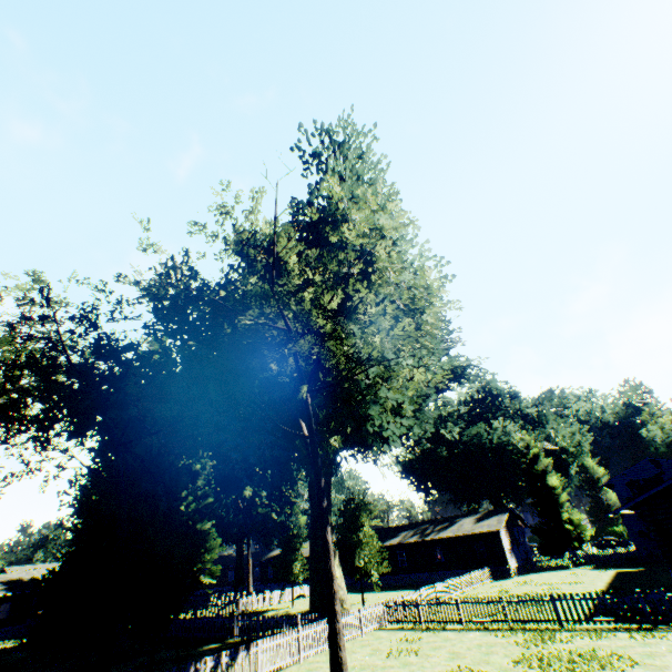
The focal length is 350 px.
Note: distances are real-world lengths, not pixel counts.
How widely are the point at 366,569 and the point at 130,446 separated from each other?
1841cm

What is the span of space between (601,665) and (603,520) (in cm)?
7801

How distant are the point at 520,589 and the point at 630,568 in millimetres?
12620

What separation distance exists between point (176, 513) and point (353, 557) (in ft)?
51.2

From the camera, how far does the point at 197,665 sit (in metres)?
13.1

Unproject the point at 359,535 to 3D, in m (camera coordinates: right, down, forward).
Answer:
(1.73, 14.50, 25.54)

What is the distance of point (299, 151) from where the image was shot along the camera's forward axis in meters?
27.6

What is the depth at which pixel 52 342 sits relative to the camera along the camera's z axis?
1722 cm

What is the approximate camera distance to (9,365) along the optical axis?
59.3 feet

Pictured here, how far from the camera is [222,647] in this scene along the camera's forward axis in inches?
853

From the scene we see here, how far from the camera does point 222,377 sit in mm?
17675

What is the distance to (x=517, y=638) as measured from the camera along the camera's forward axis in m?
15.7

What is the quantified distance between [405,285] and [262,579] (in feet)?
198

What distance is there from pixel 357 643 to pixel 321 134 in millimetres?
33559

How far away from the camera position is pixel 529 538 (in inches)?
2842

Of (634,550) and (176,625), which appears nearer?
(176,625)

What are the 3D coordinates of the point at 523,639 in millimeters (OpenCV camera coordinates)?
(8213, 13273, 15234)

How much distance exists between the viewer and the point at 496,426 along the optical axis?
179 ft

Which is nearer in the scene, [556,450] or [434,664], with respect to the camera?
[434,664]

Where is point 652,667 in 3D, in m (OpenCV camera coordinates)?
(9.92, 10.39, 10.89)

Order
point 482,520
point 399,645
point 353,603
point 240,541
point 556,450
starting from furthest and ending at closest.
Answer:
point 240,541 > point 556,450 > point 482,520 > point 353,603 > point 399,645

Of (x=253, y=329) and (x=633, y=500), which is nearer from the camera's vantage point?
(x=253, y=329)

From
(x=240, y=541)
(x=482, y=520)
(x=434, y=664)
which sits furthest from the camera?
(x=240, y=541)
